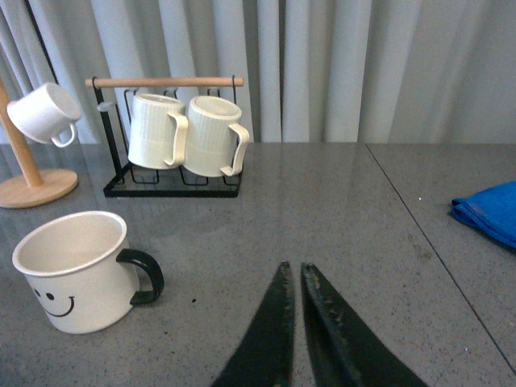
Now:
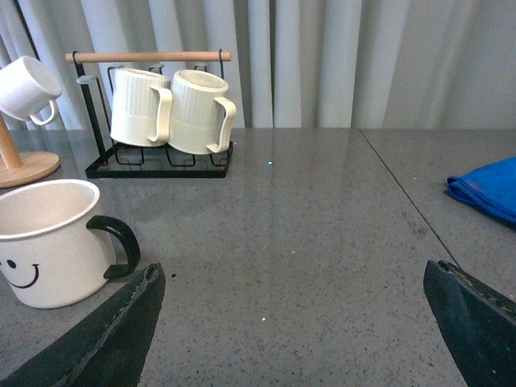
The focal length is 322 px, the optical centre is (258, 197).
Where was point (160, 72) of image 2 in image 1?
[175, 95]
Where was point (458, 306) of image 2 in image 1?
on the gripper
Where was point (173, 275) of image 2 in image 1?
[193, 300]
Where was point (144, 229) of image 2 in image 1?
[163, 252]
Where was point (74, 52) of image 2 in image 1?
[93, 78]
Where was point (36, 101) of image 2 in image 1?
[57, 125]
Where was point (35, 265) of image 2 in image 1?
[71, 297]
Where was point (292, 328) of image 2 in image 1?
[306, 355]
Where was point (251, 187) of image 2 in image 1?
[263, 207]
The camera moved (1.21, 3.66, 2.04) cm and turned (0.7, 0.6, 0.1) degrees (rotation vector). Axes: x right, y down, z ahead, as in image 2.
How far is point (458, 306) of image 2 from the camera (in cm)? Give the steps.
Match in image 1: it moves with the camera, so can't triangulate
Depth ~ 8.4 cm
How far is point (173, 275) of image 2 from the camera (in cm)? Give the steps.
Match in image 1: (193, 300)
Lens distortion: small
With the camera's turn undone = (193, 300) rotated by (-0.7, -0.6, -0.1) degrees = (189, 305)
Shift in y = 305 - 275 = 30 px
Pixels from centre = 305 - 197 = 108 px
Depth = (focal length * move down - pixels from centre * move ahead) / shift = (322 * 3.66 - 108 * 2.04) / 30 = (1178.52 - 220.32) / 30 = 958.2 / 30 = 31.9 cm
